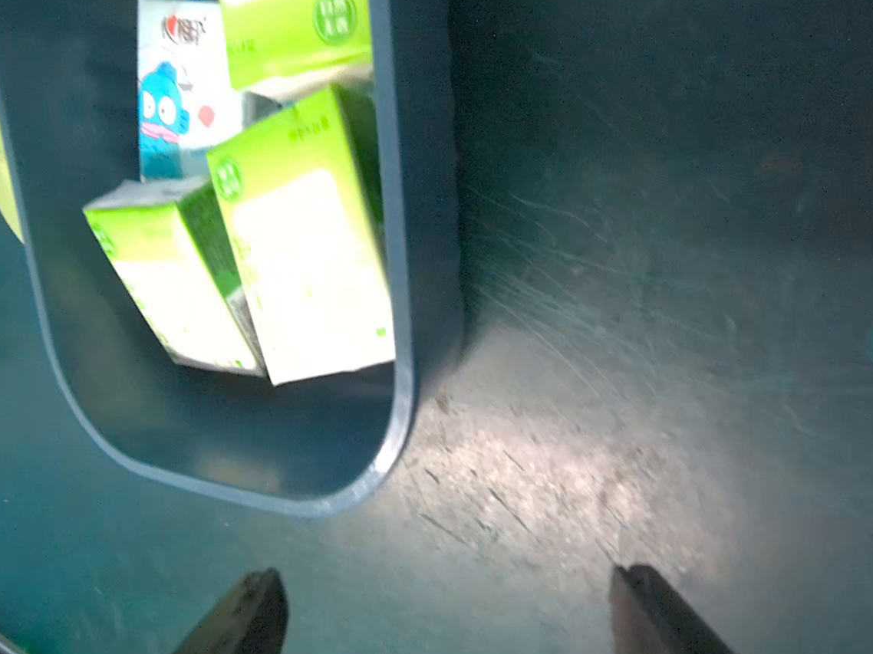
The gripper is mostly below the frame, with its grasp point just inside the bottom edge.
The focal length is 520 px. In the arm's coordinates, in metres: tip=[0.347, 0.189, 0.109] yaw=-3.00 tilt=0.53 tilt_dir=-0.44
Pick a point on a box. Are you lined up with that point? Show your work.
Box: pixel (294, 172)
Spot straight below the gripper: (571, 434)
Error right in the picture ≈ -0.069 m
Error up in the picture ≈ 0.082 m
Picture right, in the arm's axes = (cos(yaw), sin(yaw)) = (cos(-3.00), sin(-3.00)) = (-0.990, -0.141)
Picture up, in the arm's axes = (-sin(yaw), cos(yaw)) = (0.141, -0.990)
Move = error right · picture right + error up · picture up = -0.069 · (-0.990, -0.141) + 0.082 · (0.141, -0.990) = (0.080, -0.071) m
New position = tip + move = (0.347, 0.189) + (0.080, -0.071) = (0.427, 0.118) m
Length of the move = √(0.080² + (-0.071)²) = 0.107 m
Lined up (within 0.02 m)? 0.107 ≥ 0.02, so no
